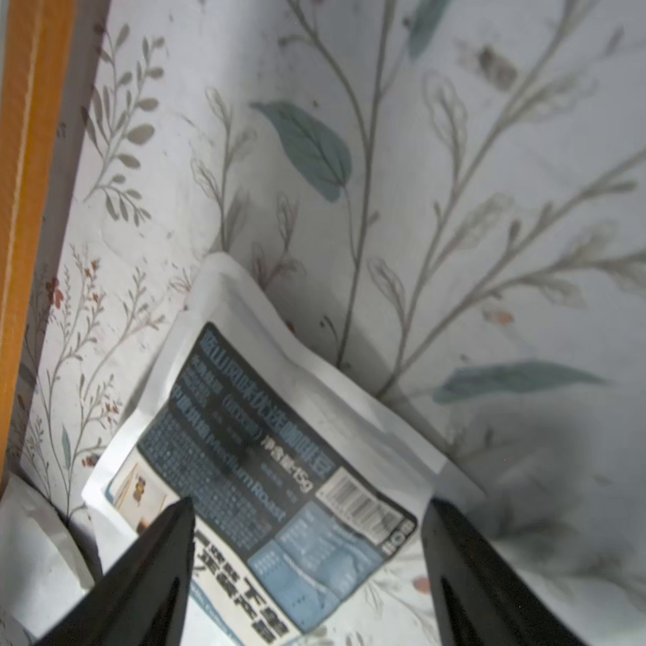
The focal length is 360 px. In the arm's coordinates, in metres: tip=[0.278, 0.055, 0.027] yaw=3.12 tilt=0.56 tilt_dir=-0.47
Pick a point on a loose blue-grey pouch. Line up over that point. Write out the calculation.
Loose blue-grey pouch: at (261, 447)
Spot straight below the gripper: (334, 498)
Offset right in the picture ≈ -0.023 m
Offset up in the picture ≈ 0.010 m
Picture right, in the arm's axes = (cos(yaw), sin(yaw)) = (cos(3.12), sin(3.12)) = (-1.000, 0.022)
Picture up, in the arm's axes = (-sin(yaw), cos(yaw)) = (-0.022, -1.000)
Move = offset right × picture right + offset up × picture up = -0.023 × (-1.000, 0.022) + 0.010 × (-0.022, -1.000) = (0.023, -0.011) m
Target = tip + move = (0.278, 0.055) + (0.023, -0.011) = (0.301, 0.044) m
Length of the move = √(0.023² + (-0.011)²) = 0.025 m
Already lined up (within 0.02 m)? 0.025 ≥ 0.02, so no
